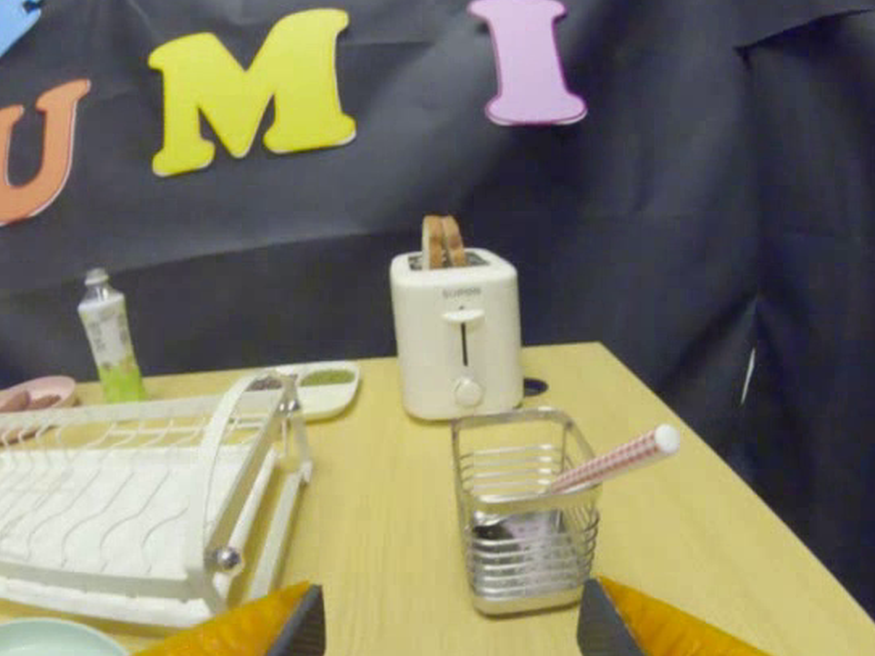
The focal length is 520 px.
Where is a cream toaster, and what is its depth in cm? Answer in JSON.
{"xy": [452, 300], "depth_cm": 46.8}
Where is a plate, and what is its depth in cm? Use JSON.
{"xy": [71, 647], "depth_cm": 19.6}
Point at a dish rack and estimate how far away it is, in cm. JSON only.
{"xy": [79, 510], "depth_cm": 35.0}
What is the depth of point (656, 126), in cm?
72.3
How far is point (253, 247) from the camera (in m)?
0.75
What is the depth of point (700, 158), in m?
0.74
